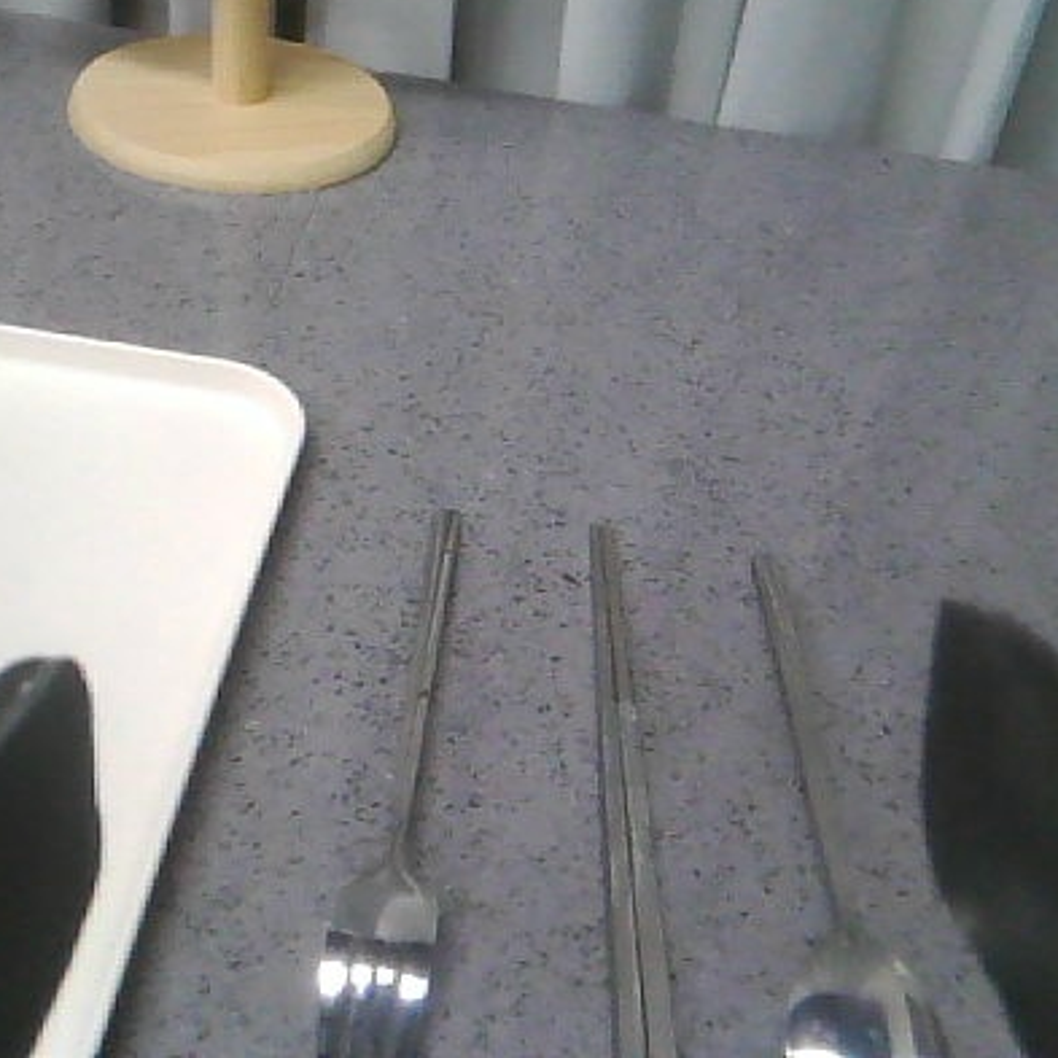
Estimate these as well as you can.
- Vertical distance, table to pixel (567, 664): 0.00 meters
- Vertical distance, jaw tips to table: 0.19 meters
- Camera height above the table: 0.29 meters
